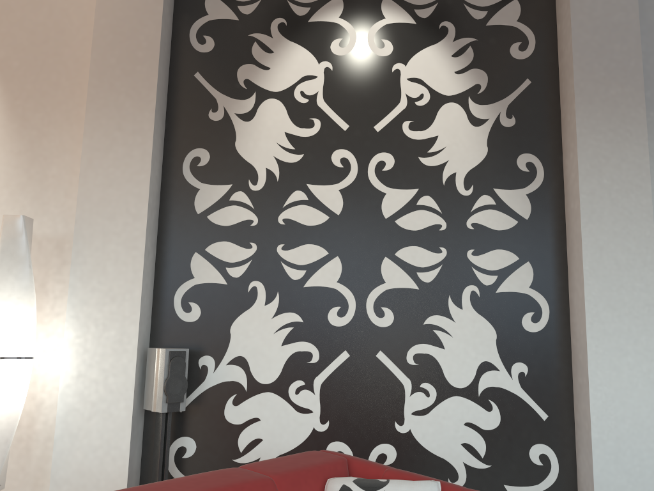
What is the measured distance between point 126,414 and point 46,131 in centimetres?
177

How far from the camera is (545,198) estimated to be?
132 inches

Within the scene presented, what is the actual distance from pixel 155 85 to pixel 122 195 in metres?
0.67

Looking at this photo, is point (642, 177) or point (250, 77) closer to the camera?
point (642, 177)

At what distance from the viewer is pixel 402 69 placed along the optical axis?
349 centimetres

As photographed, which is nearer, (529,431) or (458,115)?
(529,431)

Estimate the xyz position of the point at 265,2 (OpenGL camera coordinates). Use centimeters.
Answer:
(-39, 153, -356)

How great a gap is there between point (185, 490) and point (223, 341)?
5.14ft

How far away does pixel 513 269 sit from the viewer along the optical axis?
3.29 meters

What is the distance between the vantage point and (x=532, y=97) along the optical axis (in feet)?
11.3

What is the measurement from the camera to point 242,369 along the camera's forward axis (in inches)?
126

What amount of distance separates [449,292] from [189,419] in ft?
5.36

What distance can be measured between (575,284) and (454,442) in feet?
3.64

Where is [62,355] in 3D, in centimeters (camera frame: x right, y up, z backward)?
(-142, -59, -303)

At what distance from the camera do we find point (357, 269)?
10.8 feet

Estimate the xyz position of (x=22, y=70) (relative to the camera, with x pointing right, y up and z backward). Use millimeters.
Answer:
(-1885, 1080, -3502)

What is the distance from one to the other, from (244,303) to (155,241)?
0.64 meters

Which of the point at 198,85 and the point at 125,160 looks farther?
the point at 198,85

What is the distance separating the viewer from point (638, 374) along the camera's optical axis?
2.99 metres

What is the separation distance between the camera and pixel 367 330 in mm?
3236

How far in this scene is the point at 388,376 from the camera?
3195 millimetres
